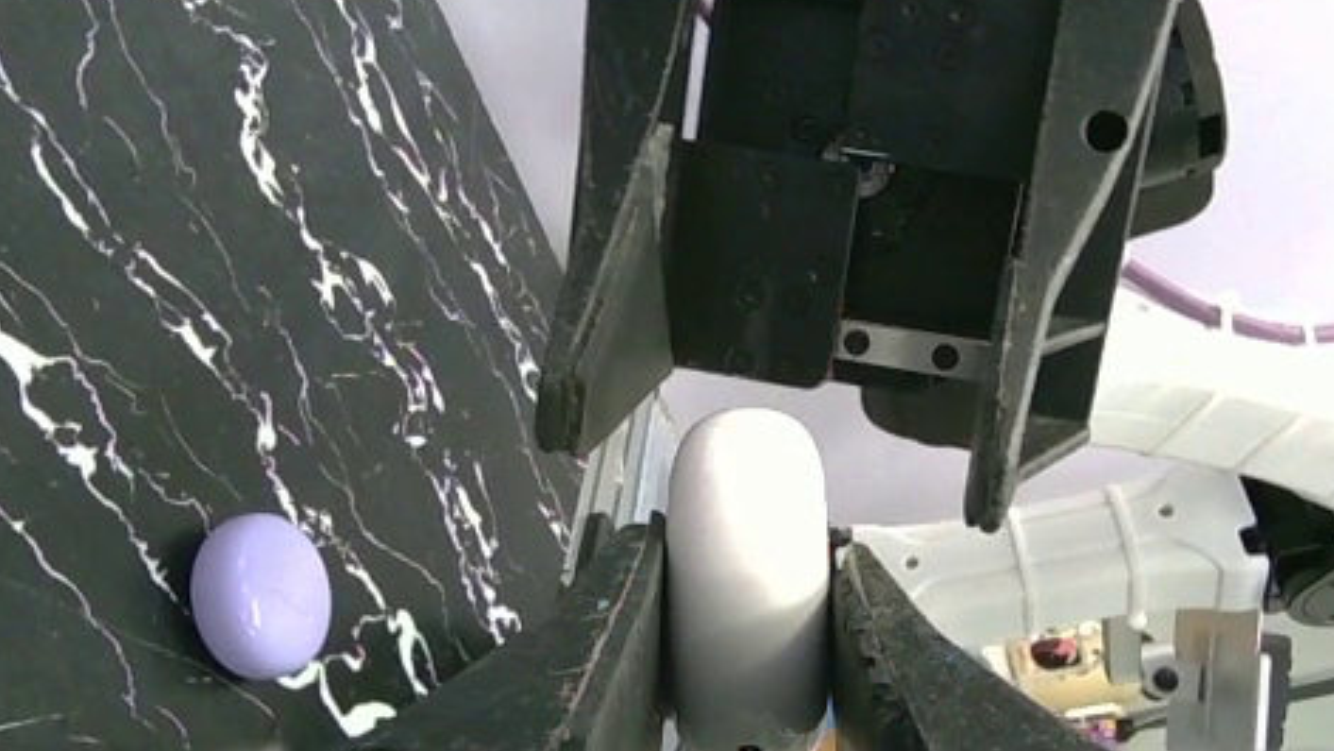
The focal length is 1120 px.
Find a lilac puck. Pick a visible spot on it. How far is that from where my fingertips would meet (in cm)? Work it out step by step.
Where the fingertips would meet: at (747, 560), depth ≈ 14.9 cm
Lilac puck: at (261, 579), depth ≈ 32.0 cm
Ahead = object depth − fingertip depth = 32.0 − 14.9 = 17.1 cm
Right of the fingertips ≈ -14.3 cm
Down from the fingertips ≈ 2.8 cm
Distance = √(ahead² + right² + down²) = √(17.1² + (-14.3)² + 2.8²) = 22.5 cm
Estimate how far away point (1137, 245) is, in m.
0.739
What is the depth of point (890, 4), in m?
0.222
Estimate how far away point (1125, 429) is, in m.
0.414
